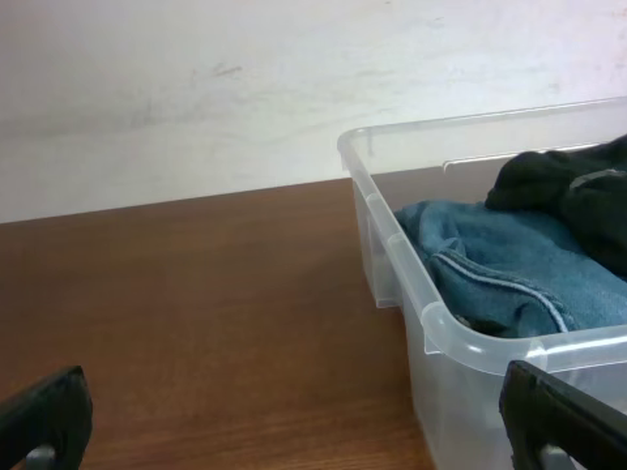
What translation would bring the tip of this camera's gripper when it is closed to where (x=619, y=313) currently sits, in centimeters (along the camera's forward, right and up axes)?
(8.9, 13.5, 0.0)

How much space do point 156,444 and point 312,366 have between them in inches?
4.73

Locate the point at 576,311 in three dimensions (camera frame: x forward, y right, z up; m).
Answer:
(0.183, 0.112, -0.033)

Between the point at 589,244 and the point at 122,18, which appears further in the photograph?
the point at 122,18

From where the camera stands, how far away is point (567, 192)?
266 mm

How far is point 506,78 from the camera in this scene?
23.05 inches

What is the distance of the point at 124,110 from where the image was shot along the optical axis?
0.554m

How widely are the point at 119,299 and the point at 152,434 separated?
6.87 inches

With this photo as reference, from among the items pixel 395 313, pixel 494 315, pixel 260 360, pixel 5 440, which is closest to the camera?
pixel 5 440

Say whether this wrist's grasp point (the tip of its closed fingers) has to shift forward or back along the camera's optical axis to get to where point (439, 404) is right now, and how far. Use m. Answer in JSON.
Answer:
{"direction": "forward", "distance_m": 0.131}

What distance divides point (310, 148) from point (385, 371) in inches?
14.73

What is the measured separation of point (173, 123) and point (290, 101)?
0.532ft

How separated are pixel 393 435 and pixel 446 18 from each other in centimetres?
49.8

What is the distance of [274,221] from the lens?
1.749ft

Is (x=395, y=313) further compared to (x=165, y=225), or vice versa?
(x=165, y=225)

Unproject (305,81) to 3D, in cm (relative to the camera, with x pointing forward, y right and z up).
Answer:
(56.0, -1.2, 20.3)

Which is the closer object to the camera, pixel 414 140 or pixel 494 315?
pixel 494 315

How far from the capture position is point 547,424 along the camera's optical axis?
0.262 ft

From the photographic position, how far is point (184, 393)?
30.9 centimetres

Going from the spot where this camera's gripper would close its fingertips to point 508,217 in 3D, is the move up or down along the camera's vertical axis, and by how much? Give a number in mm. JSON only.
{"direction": "up", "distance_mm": 46}

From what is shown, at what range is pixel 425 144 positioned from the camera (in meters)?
0.386

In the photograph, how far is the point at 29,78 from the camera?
524 mm

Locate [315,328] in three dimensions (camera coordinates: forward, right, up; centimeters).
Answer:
(35.9, 0.1, -7.9)

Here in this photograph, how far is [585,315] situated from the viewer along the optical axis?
7.19 inches

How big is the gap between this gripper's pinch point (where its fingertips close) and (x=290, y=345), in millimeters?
255

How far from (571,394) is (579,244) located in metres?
0.197

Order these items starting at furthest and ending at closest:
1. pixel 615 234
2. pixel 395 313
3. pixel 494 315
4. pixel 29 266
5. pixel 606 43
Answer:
pixel 606 43
pixel 29 266
pixel 395 313
pixel 615 234
pixel 494 315
